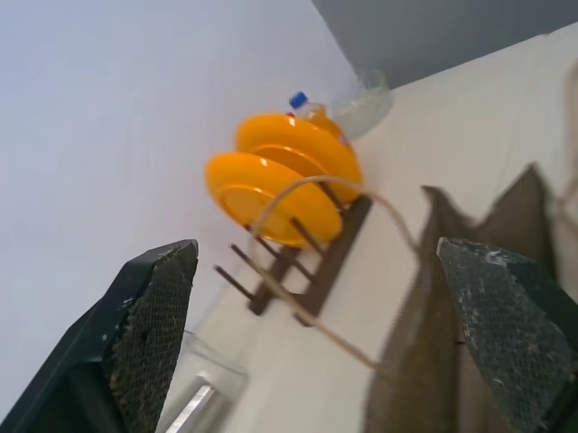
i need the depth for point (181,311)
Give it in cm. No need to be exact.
9 centimeters

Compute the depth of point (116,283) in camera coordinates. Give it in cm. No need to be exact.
7 centimeters

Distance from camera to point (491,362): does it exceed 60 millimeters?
yep

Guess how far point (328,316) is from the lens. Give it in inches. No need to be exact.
16 inches

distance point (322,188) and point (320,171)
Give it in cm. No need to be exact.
3 centimeters

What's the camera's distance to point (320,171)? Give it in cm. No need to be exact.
45 centimeters

